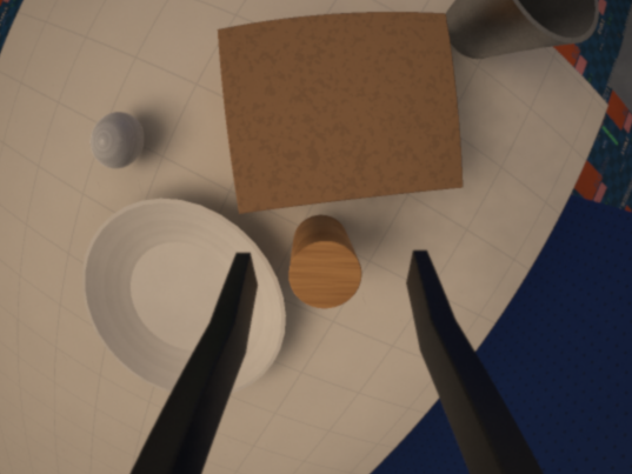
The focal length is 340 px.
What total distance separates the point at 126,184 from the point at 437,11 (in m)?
0.266

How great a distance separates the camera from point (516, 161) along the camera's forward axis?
23.7 cm

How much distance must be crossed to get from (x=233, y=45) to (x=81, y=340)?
0.292 metres

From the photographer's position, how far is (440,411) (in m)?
0.673

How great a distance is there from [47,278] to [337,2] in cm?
33.7

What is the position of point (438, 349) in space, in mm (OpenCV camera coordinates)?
(26, 24, 67)

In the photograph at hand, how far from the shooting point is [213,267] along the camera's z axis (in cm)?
24.9

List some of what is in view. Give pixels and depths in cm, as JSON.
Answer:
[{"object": "cylinder", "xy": [324, 264], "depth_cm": 18.2}, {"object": "box", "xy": [339, 107], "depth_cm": 17.9}, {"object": "ball", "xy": [117, 140], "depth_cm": 19.0}, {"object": "plate", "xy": [173, 288], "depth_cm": 25.3}]

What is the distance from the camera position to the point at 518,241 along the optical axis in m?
0.255

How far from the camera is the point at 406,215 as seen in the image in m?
0.246

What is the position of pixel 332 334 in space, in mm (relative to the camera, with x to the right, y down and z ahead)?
(13, 79, 271)

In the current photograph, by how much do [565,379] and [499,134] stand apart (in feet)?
1.468

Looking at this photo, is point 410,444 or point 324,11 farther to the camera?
point 410,444

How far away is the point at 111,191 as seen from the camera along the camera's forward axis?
0.770ft

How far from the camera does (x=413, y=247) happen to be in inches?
9.96

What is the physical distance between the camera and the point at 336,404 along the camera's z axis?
0.292 metres

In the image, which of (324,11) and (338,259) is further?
(324,11)

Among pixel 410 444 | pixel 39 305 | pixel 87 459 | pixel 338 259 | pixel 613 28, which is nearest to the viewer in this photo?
pixel 338 259
